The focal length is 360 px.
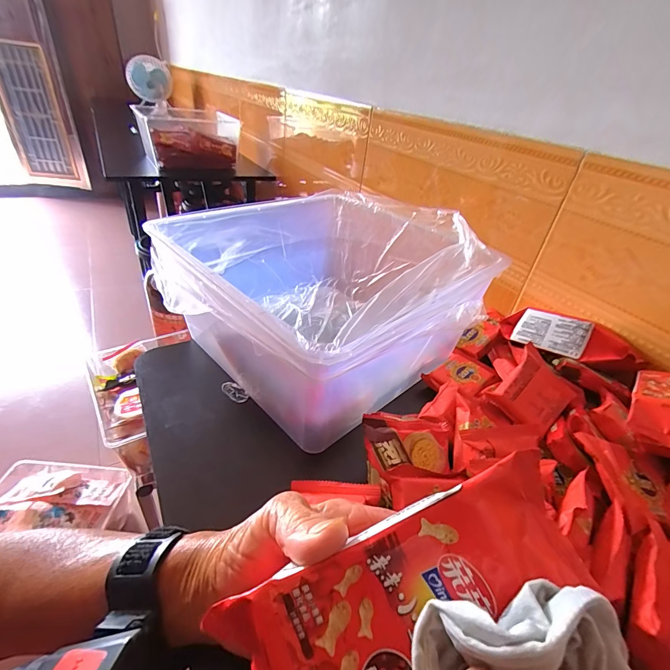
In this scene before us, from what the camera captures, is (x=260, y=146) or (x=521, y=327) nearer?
(x=521, y=327)

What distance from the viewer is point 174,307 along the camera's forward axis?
0.388 m

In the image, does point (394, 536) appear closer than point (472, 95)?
Yes

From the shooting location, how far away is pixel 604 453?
0.909ft

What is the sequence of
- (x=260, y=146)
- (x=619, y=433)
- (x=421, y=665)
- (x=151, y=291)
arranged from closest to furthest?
(x=421, y=665), (x=619, y=433), (x=151, y=291), (x=260, y=146)

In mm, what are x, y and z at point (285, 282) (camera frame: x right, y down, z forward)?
(-76, -81, 562)

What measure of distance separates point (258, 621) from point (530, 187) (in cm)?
54.8

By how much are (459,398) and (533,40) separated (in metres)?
0.473

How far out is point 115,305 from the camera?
1.829m

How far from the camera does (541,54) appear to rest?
46.1 centimetres

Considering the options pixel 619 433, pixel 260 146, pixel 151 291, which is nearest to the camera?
pixel 619 433

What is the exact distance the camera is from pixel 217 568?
194 mm

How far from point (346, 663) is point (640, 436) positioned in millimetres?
282

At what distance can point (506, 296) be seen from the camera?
551mm

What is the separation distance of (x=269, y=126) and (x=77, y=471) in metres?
1.334

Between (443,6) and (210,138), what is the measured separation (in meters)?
0.797

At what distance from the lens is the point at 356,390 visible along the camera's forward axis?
322 millimetres

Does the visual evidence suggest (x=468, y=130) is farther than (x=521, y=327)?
Yes

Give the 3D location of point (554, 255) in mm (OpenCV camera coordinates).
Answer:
(287, -104, 477)

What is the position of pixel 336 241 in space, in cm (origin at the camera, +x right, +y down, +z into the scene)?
(0.1, -15.0, 58.3)

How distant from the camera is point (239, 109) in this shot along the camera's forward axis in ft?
4.923

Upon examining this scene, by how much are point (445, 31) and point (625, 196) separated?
38.7 cm

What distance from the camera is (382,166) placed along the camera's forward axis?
2.469 ft
